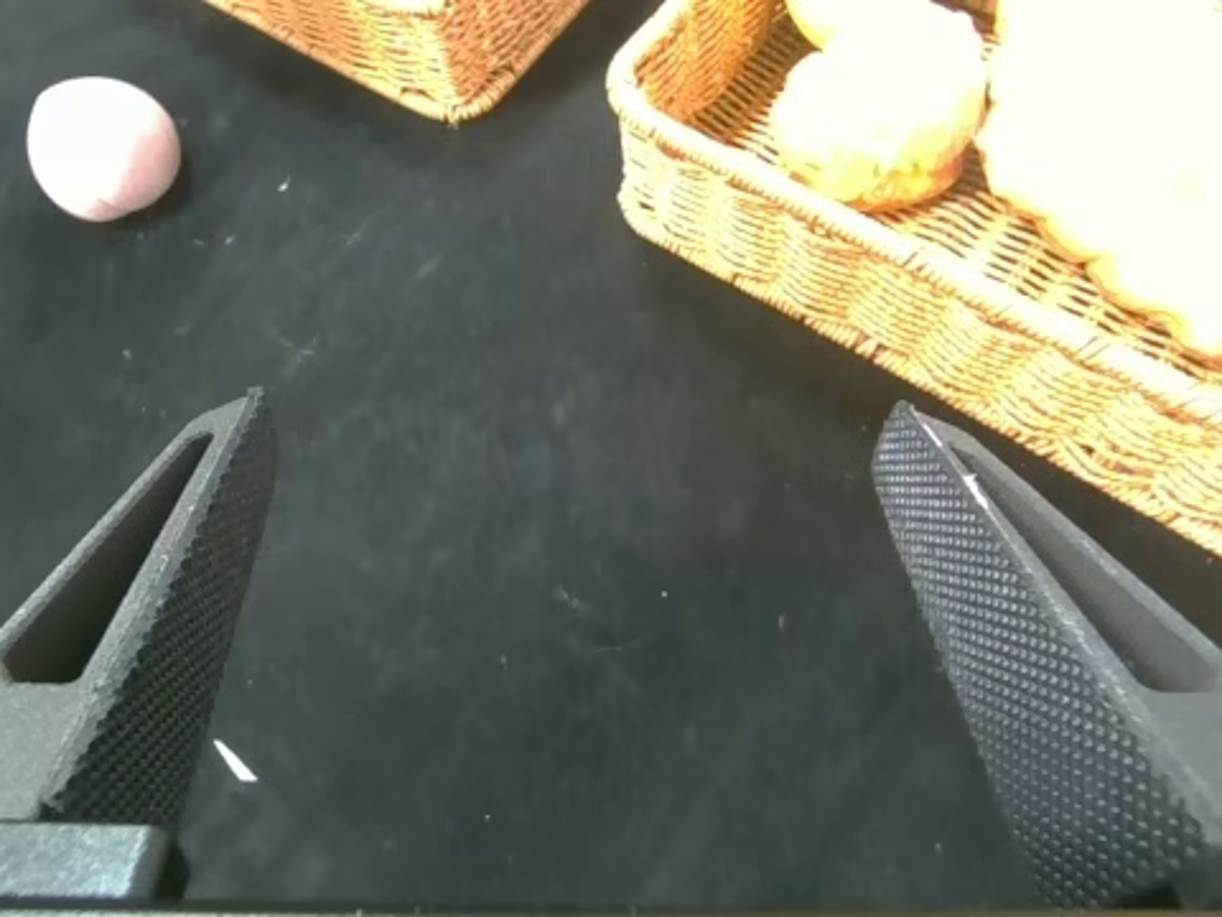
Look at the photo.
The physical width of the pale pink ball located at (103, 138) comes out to 6.8 cm.
